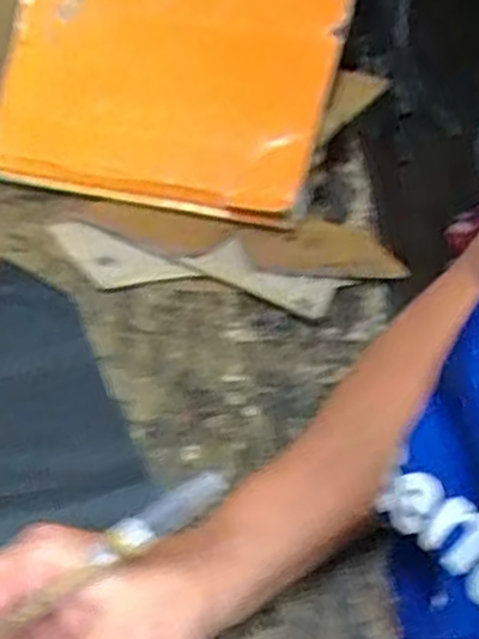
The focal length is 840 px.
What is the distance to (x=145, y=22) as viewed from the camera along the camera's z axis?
0.542 metres

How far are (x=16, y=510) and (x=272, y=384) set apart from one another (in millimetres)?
153

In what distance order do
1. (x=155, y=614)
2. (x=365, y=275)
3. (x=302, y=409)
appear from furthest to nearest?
1. (x=365, y=275)
2. (x=302, y=409)
3. (x=155, y=614)

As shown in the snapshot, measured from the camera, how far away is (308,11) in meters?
0.537

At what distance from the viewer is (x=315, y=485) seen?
34.7cm

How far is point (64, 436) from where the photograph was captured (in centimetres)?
42.3

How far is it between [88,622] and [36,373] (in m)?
0.184

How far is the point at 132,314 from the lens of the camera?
1.590 feet

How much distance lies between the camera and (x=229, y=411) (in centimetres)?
44.0

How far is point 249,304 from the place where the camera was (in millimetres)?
493

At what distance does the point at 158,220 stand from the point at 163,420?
146 millimetres

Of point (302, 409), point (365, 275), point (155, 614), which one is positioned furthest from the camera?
point (365, 275)

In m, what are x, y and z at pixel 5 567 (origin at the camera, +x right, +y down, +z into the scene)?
(-0.087, 0.092, 0.297)

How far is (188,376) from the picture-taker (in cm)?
45.6

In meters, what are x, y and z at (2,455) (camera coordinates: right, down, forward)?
(-0.119, 0.068, 0.411)

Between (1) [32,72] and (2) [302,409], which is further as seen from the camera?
(1) [32,72]

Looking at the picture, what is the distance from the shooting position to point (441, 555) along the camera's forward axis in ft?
0.929

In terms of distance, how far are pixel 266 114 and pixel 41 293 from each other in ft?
0.556

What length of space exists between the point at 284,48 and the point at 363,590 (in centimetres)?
32.3

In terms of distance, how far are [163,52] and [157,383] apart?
0.697 ft

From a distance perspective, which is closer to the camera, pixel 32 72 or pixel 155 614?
pixel 155 614

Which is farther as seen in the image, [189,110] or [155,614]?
[189,110]

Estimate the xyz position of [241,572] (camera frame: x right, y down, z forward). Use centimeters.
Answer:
(0.1, 9.9, 32.2)
